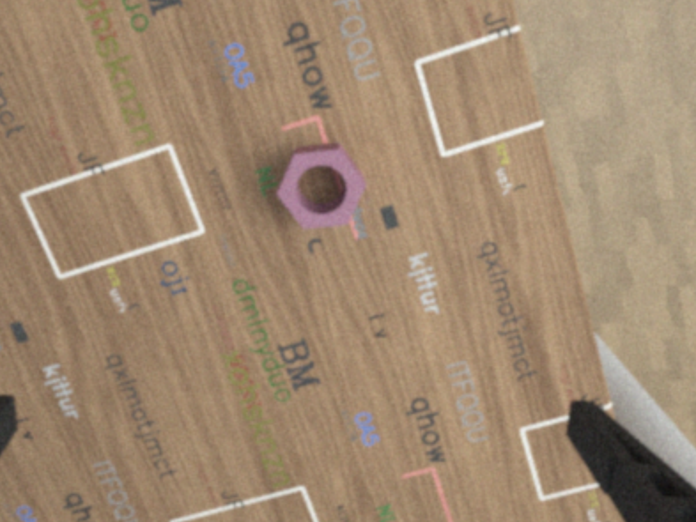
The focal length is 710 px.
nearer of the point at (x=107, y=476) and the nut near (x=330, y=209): The nut near (x=330, y=209).
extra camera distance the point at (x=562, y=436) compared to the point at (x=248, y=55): 6.6 cm.
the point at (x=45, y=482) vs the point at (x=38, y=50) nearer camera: The point at (x=38, y=50).
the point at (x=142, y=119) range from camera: 29.4 cm.
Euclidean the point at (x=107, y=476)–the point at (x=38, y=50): 20.9 cm.
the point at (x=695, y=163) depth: 98.3 cm.
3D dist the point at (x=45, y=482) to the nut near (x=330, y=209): 20.5 cm.
